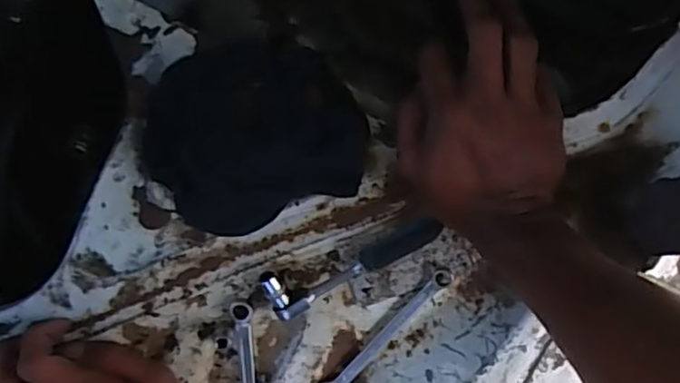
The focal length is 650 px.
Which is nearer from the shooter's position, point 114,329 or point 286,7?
point 114,329

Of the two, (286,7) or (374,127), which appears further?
(286,7)

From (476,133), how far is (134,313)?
0.877ft

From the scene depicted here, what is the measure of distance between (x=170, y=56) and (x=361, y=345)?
0.822 ft

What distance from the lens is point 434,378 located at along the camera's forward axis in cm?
46.9

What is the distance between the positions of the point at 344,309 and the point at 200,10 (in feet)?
0.83

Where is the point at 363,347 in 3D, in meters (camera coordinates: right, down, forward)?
(0.017, 0.117, 0.490)

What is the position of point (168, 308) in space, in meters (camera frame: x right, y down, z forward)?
(-0.124, 0.084, 0.470)

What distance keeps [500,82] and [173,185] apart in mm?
225

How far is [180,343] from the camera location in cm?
47.6

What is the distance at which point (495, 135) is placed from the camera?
41.2 cm

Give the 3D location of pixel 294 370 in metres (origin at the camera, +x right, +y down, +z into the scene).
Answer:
(-0.034, 0.134, 0.485)

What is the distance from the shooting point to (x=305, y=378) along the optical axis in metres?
0.49

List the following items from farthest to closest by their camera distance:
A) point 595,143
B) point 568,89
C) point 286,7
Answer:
point 568,89
point 286,7
point 595,143

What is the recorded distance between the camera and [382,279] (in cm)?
47.9

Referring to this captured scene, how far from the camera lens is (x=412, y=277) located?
48.0 centimetres

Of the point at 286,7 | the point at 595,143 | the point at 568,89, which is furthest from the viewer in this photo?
the point at 568,89

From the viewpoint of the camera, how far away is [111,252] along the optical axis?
0.45 m

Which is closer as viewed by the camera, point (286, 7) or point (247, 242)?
point (247, 242)

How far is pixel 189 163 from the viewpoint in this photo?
436 millimetres

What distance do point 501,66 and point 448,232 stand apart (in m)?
0.13

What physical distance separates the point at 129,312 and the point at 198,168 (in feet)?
0.39

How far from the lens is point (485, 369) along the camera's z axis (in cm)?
45.7
